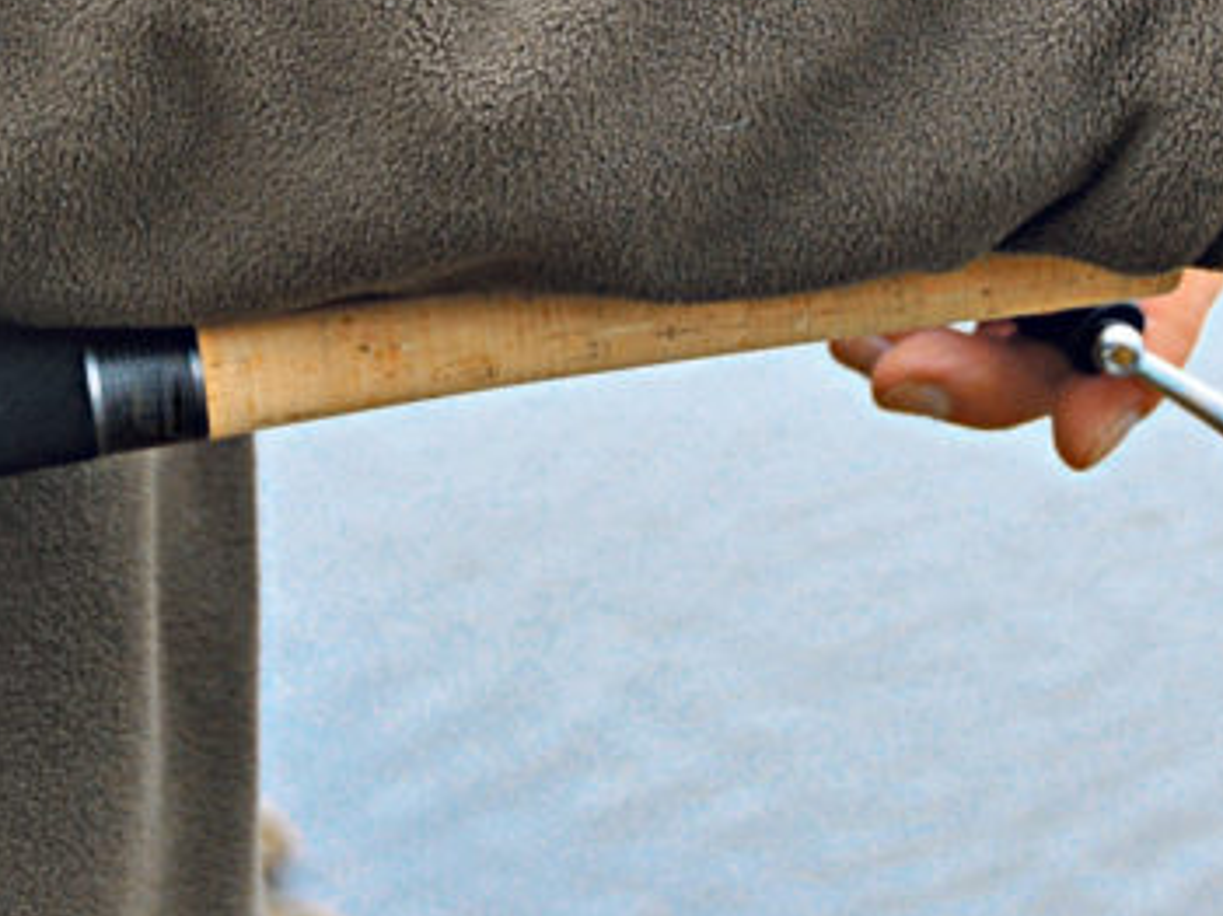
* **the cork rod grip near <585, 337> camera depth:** 28.1 in.
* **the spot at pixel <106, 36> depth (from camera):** 25.3 in.
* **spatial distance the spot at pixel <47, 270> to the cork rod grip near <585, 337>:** 4.1 in.
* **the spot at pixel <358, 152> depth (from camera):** 25.6 in.
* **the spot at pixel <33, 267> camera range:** 26.3 in.
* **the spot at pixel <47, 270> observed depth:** 26.3 in.
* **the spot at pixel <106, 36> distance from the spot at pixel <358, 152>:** 1.8 in.
